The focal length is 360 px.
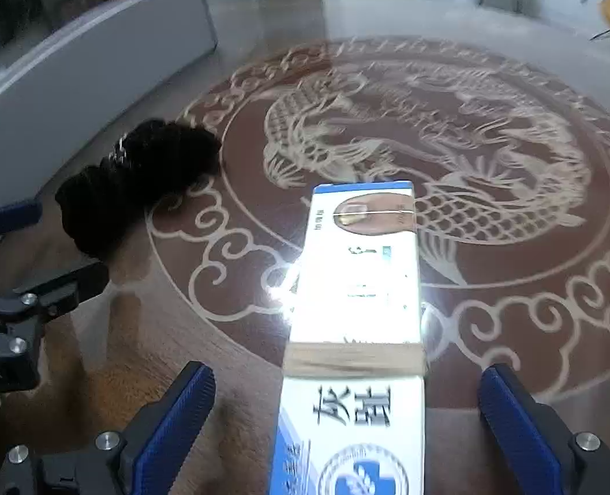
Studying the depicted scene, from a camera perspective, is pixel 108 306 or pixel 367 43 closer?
pixel 108 306

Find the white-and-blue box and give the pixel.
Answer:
[355,386]

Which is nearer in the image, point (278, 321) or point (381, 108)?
point (278, 321)

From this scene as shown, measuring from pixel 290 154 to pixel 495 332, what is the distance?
0.173 m

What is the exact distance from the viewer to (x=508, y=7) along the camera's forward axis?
184.7 centimetres

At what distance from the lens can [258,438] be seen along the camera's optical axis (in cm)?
13.5

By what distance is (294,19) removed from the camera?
1.498 ft

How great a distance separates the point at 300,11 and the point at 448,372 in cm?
56.4

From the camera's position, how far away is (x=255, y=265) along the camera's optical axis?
0.622 ft

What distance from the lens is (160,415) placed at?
88mm

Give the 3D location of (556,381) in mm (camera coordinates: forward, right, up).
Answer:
(121, 112, -60)

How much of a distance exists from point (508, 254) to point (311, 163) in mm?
136

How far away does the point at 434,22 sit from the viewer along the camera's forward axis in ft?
1.274

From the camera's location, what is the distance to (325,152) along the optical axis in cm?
23.6

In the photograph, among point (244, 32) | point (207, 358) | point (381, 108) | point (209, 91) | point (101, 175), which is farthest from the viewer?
point (244, 32)

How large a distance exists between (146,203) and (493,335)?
0.230m

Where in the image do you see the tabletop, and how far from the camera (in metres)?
(598, 195), 0.177 metres

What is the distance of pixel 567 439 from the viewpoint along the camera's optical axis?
0.205 ft

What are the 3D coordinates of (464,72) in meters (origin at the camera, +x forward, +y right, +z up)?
(0.286, 0.148, 0.172)
